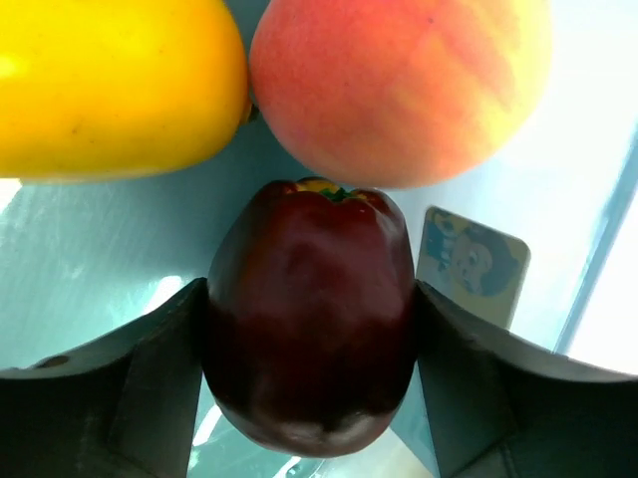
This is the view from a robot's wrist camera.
### How far into the scene is pixel (338, 108), counting from the camera? No need to be exact.
89 mm

### Checking: how far is pixel (64, 44) from my camera right now? No need to be exact.
70 mm

### What distance is pixel (381, 350) from the camera at? No need to be exact.
106 mm

### Not the pixel distance, the real one: how far is pixel (308, 221) from pixel (381, 350)? No need to be exact.
40 mm

### I'd like the distance from the camera to pixel (17, 200). No need to be exact.
122 mm

### Of pixel (574, 399) and pixel (196, 146), which lies nearer to the camera?
pixel (574, 399)

### I'd like to know the distance between pixel (64, 44) and pixel (338, 108). No need to be exact.
55 mm

### Tell me how far into the scene pixel (308, 221) sits, measured from the camera. No need to be exact.
104 mm

